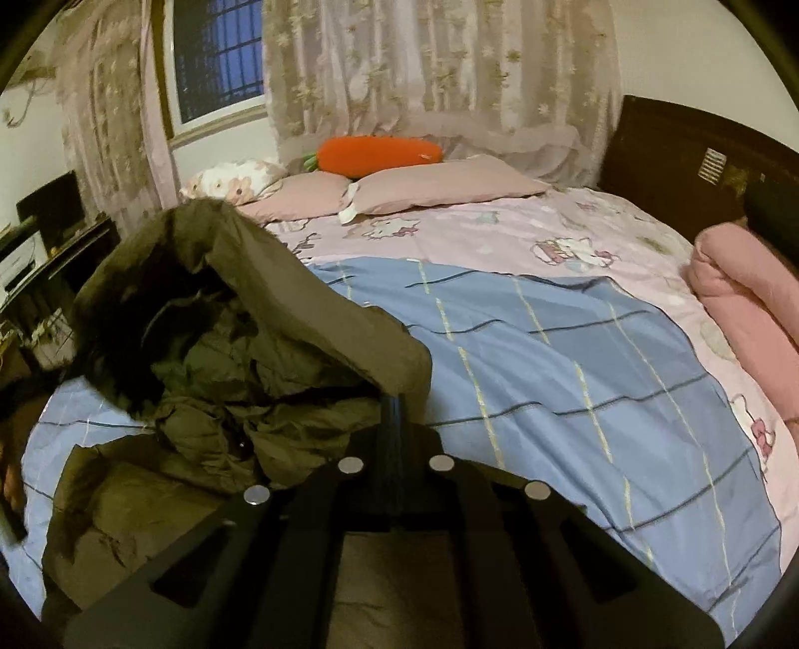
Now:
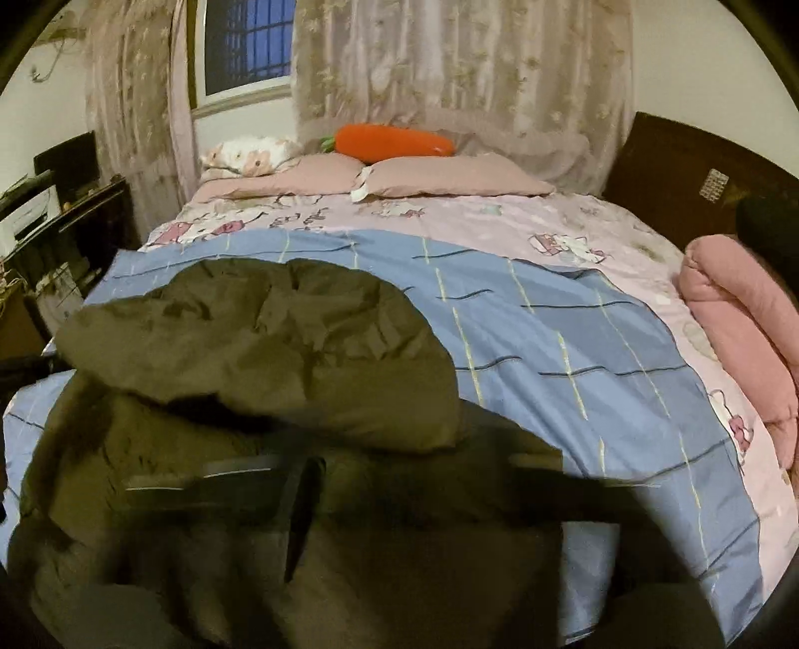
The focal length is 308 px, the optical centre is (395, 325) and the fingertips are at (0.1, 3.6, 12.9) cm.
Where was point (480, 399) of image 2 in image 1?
[496, 451]
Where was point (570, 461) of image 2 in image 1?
[597, 512]
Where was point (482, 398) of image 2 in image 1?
[499, 450]
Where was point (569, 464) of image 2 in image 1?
[595, 516]
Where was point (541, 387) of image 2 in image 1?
[562, 433]
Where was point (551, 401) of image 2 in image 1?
[573, 448]
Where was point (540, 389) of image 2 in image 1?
[561, 435]
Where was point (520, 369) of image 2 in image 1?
[538, 416]
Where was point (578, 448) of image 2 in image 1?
[603, 495]
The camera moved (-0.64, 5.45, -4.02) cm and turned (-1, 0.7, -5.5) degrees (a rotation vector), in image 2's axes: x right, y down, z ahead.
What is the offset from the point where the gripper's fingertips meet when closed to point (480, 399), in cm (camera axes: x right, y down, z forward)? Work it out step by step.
In image 1: (496, 451)
Lens distortion: too large to triangulate
Estimated depth ≈ 33.4 cm
Right of the camera ≈ 9.6 cm
Down from the camera ≈ 8.4 cm
Offset = (right, down, depth) − fingertips = (9.6, 8.4, 33.4) − (0.1, 3.6, 12.9) = (9.5, 4.8, 20.5) cm
Would closing now pinch that exact spot? no
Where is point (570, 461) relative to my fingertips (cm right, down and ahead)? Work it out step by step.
In image 1: (597, 512)
Lens distortion: too large to triangulate
Estimated depth ≈ 26.3 cm
Right of the camera ≈ 18.4 cm
Down from the camera ≈ 14.3 cm
Offset = (right, down, depth) − fingertips = (18.4, 14.3, 26.3) − (0.1, 3.6, 12.9) = (18.3, 10.7, 13.4) cm
Would closing now pinch that exact spot? no
